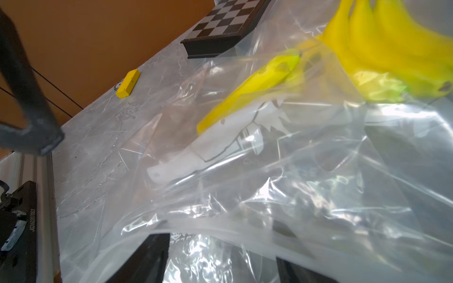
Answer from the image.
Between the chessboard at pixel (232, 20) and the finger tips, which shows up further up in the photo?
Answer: The chessboard at pixel (232, 20) is further up in the photo.
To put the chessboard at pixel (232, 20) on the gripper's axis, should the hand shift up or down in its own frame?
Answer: Move up.
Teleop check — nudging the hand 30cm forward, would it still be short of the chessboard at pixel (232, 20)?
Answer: yes
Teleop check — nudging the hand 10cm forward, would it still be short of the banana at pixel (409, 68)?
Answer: no
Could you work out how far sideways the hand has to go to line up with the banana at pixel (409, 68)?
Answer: 15.7cm to the right or so.
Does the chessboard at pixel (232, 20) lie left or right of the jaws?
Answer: The chessboard at pixel (232, 20)? right.
